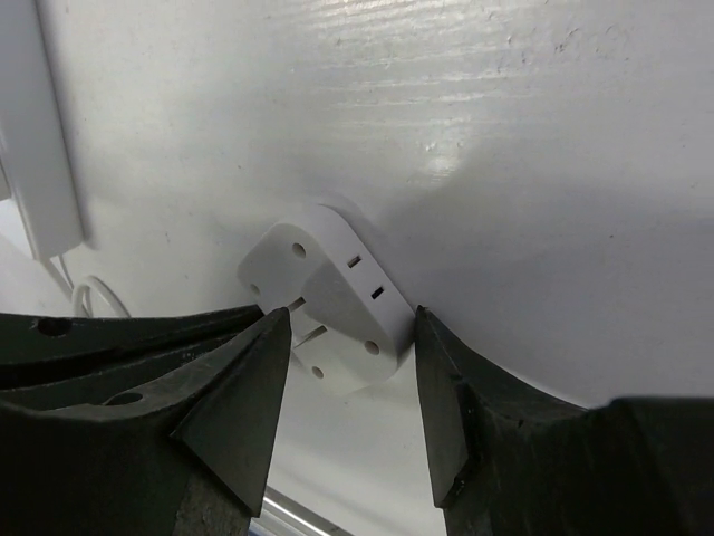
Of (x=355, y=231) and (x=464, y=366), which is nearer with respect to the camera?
(x=464, y=366)

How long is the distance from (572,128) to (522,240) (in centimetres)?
3.1

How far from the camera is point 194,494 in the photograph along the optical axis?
0.230ft

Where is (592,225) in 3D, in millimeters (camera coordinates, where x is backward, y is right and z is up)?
(-104, 54, 10)

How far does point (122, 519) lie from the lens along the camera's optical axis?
5.6cm

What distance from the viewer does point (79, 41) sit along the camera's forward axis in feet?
0.605

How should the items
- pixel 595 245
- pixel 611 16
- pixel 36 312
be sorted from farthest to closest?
pixel 36 312 > pixel 595 245 > pixel 611 16

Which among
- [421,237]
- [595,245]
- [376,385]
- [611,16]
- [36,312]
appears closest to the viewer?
[611,16]

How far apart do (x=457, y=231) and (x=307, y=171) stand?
55mm

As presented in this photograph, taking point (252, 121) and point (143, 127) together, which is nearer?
point (252, 121)

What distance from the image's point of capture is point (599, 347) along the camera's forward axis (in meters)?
0.117

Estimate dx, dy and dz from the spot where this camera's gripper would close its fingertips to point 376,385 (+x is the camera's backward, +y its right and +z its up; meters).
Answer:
(-0.028, 0.010, -0.030)

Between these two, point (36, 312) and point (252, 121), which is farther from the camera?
point (36, 312)

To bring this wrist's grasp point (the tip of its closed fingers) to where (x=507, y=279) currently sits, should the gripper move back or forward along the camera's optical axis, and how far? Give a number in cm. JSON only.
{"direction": "back", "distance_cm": 2.6}

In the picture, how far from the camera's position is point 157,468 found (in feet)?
0.190

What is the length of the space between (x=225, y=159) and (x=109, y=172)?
0.305 feet

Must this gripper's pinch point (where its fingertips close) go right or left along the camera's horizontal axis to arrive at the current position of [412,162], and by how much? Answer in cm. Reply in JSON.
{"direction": "right", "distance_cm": 1.8}

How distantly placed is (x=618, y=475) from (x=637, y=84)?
0.082 meters

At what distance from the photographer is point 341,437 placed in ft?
0.691

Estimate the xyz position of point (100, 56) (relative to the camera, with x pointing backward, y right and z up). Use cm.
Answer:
(-18.1, -11.1, 8.7)

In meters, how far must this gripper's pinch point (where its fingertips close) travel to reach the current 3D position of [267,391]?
0.041

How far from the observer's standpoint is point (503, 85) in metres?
0.101

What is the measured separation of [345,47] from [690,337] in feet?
0.373

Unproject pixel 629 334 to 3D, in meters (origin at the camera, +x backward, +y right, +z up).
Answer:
(-0.111, 0.067, -0.018)

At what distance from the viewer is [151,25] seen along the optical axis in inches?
6.14

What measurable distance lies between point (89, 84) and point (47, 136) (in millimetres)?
49

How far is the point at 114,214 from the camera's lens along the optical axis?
23.8cm
